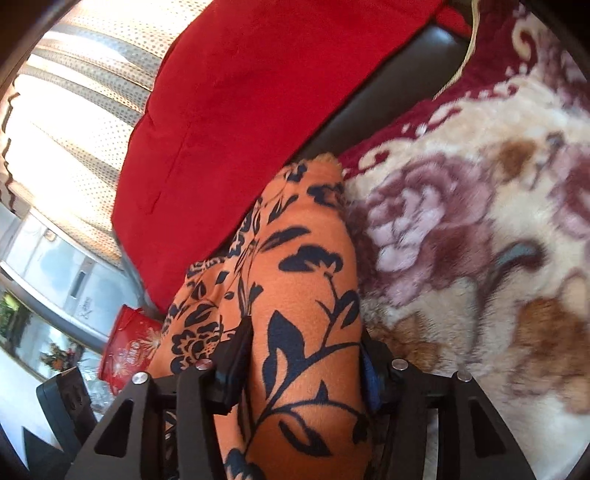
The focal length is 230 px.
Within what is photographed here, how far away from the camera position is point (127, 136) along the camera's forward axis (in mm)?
650

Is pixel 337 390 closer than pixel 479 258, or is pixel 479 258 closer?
pixel 337 390

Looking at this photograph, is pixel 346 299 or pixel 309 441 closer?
pixel 309 441

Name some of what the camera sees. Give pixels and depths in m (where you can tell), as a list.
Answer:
- curtained window (74, 92)
- garment (302, 266): 0.103 m
- red packet (129, 350): 0.625 m
- blanket (479, 206): 0.108 m

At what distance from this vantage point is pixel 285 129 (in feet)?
1.10

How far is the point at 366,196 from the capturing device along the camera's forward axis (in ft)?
0.69

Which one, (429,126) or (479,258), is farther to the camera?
(429,126)

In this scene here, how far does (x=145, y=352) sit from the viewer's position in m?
0.67

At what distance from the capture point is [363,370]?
82 millimetres

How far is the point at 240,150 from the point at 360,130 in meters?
0.23

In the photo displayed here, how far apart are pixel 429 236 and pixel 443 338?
69 millimetres

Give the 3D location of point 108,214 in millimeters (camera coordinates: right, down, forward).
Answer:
(-1061, -252, 926)

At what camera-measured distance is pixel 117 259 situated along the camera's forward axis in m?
1.14

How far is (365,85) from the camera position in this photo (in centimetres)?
24.7

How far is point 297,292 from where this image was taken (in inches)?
3.74

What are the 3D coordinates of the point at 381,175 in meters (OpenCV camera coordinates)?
(0.085, -0.085, 0.210)

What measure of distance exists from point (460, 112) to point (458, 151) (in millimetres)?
68

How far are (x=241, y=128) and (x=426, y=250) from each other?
1.287ft
